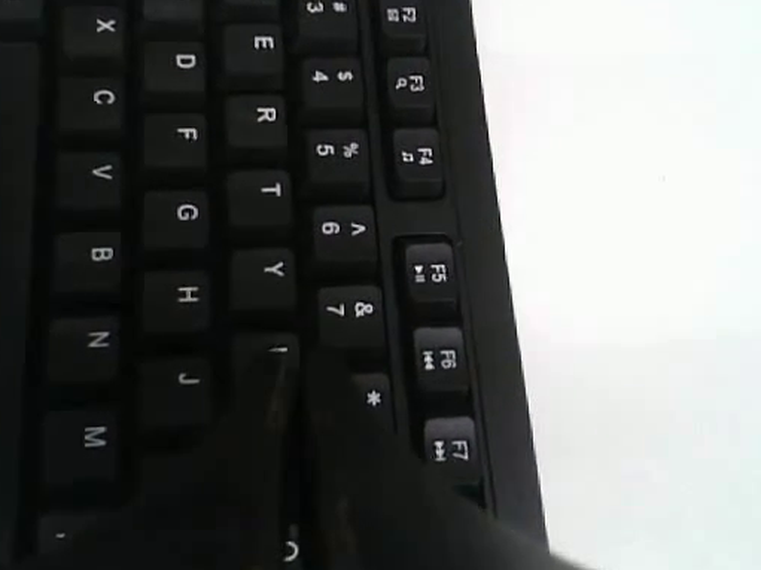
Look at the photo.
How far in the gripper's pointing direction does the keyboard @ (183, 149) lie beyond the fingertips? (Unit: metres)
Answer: 0.067 m
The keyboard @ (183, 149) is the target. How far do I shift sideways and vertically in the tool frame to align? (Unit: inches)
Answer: Left by 1.0 in, then up by 1.3 in
